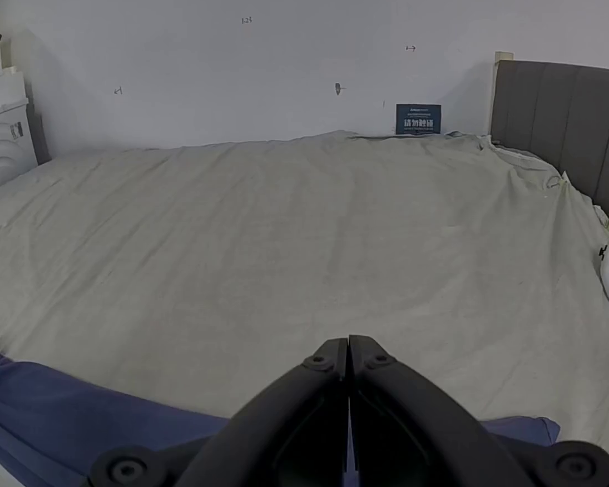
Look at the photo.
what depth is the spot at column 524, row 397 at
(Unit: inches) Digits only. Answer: 9.1
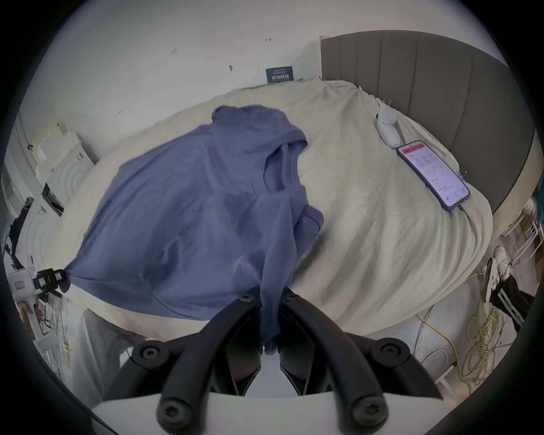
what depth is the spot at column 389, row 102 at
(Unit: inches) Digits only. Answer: 10.7
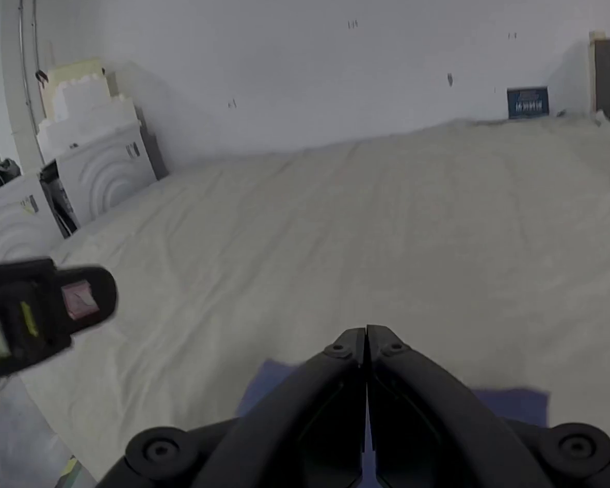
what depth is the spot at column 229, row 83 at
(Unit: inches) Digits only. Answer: 48.0
